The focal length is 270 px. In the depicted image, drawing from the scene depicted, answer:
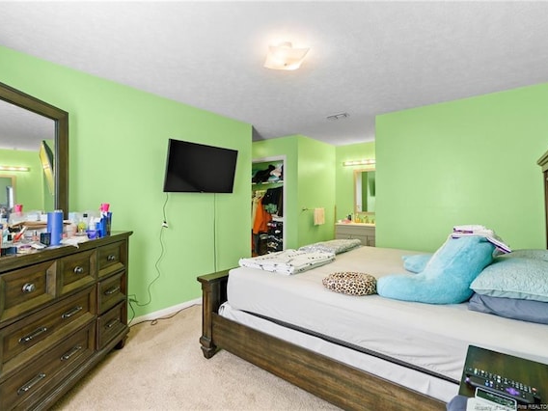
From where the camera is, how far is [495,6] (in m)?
1.60

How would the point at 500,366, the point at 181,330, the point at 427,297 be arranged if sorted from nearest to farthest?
the point at 500,366, the point at 427,297, the point at 181,330

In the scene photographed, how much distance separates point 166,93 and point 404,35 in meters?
2.19

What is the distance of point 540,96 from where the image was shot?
8.74ft

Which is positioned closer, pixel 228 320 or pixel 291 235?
pixel 228 320

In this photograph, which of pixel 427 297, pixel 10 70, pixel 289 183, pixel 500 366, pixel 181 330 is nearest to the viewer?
pixel 500 366

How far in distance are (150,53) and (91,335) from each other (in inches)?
81.0

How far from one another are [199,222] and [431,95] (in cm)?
294

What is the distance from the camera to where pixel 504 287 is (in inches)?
49.1

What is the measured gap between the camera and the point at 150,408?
159 cm

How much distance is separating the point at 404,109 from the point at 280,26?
2.20 m

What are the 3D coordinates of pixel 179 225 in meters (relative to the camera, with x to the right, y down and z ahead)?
(-1.09, 0.23, 3.13)

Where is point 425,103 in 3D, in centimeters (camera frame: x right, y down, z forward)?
(172, -115, 315)

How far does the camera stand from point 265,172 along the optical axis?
542cm

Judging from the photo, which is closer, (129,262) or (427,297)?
(427,297)

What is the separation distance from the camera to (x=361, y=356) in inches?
55.9

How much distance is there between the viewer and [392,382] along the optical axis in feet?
4.33

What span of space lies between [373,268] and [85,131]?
2680mm

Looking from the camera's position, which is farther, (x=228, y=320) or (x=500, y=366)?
(x=228, y=320)

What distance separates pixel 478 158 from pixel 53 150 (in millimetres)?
3968

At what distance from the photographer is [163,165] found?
2956 mm

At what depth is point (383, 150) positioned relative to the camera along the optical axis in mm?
3569

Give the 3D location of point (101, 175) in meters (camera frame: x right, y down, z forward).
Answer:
(-1.57, -0.28, 2.47)
